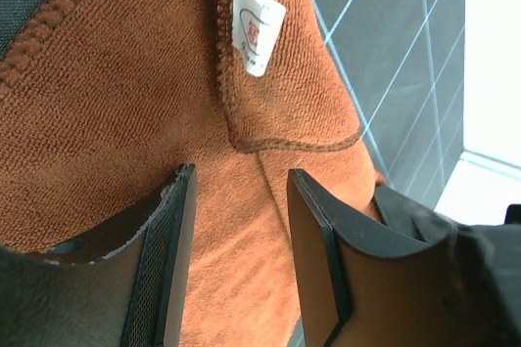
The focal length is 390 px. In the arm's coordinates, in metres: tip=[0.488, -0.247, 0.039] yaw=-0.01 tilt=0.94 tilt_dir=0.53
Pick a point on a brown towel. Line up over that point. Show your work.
Brown towel: at (121, 85)
Spot straight below the gripper: (207, 163)
Error right in the picture ≈ -0.032 m
Error up in the picture ≈ 0.042 m
Picture right, in the arm's axes = (cos(yaw), sin(yaw)) = (cos(-0.01), sin(-0.01)) = (1.000, -0.010)
Picture up, in the arm's axes = (-sin(yaw), cos(yaw)) = (0.010, 1.000)
Move = error right × picture right + error up × picture up = -0.032 × (1.000, -0.010) + 0.042 × (0.010, 1.000) = (-0.032, 0.042) m
Target = tip + move = (0.488, -0.247) + (-0.032, 0.042) = (0.456, -0.205) m
Length of the move = √((-0.032)² + 0.042²) = 0.053 m
Lined up already (within 0.02 m)? 0.053 ≥ 0.02, so no
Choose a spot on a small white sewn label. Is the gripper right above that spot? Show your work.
Small white sewn label: at (259, 15)
Spot straight below the gripper: (207, 163)
Error right in the picture ≈ -0.007 m (measured parallel to the ground, though from here the point appears right of the landing spot)
Error up in the picture ≈ 0.064 m
Picture right, in the arm's axes = (cos(yaw), sin(yaw)) = (cos(-0.01), sin(-0.01)) = (1.000, -0.010)
Picture up, in the arm's axes = (-sin(yaw), cos(yaw)) = (0.010, 1.000)
Move = error right × picture right + error up × picture up = -0.007 × (1.000, -0.010) + 0.064 × (0.010, 1.000) = (-0.006, 0.064) m
Target = tip + move = (0.488, -0.247) + (-0.006, 0.064) = (0.482, -0.183) m
Length of the move = √((-0.006)² + 0.064²) = 0.064 m
Lined up (within 0.02 m)? 0.064 ≥ 0.02, so no
